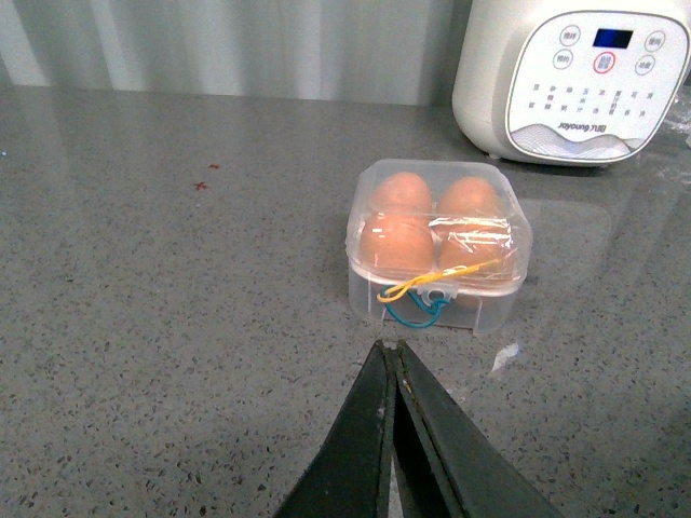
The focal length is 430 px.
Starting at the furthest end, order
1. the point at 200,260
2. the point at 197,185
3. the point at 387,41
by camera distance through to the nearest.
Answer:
1. the point at 387,41
2. the point at 197,185
3. the point at 200,260

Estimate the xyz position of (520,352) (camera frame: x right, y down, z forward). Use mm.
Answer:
(96, 47, 234)

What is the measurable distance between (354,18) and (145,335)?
553mm

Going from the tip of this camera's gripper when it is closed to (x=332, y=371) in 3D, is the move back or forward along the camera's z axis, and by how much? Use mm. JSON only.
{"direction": "forward", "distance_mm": 114}

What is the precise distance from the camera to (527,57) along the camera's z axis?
384mm

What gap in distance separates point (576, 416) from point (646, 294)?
13.5 cm

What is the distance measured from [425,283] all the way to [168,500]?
0.15 meters

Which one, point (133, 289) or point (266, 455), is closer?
point (266, 455)

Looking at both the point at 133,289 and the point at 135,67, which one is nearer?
the point at 133,289

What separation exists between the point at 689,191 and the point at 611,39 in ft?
0.61

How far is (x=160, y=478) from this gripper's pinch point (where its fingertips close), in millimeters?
121

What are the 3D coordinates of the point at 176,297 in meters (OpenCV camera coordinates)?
(-0.100, 0.019, 0.257)

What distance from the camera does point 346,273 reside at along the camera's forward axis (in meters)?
0.28

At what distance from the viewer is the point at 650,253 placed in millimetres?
332

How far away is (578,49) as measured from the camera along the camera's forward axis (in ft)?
1.23

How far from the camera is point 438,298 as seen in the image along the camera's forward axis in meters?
0.23

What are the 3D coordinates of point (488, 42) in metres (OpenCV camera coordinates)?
(0.141, -0.219, 0.421)

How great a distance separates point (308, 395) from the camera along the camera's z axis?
0.664ft

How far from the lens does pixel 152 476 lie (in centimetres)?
16.8

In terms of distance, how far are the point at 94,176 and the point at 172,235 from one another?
14.6 centimetres

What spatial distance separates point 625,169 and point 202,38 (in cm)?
58.6

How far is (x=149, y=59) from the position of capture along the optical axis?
2.097 feet

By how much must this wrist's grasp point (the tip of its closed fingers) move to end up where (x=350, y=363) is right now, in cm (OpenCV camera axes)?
(-0.6, 2.9, 11.9)

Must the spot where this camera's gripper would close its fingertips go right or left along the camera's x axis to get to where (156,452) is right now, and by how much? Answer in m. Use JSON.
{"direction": "left", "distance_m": 0.086}

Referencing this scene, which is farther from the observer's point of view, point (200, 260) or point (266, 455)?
point (200, 260)

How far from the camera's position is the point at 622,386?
217 mm

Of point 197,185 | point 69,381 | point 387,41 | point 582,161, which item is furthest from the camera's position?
point 387,41
